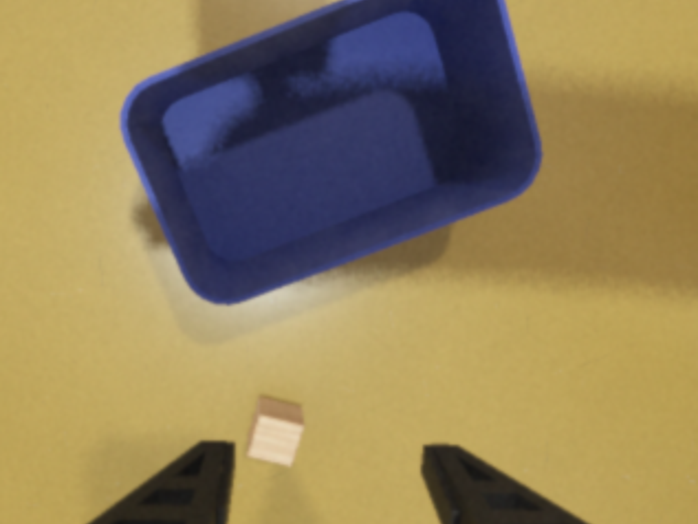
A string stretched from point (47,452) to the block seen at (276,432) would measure 0.11 m.
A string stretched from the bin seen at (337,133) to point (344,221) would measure 0.04 m.
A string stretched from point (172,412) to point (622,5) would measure 0.27 m.
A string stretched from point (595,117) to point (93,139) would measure 0.22 m.
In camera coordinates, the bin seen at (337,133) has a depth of 0.26 m.
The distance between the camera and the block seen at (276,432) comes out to 0.26 m.
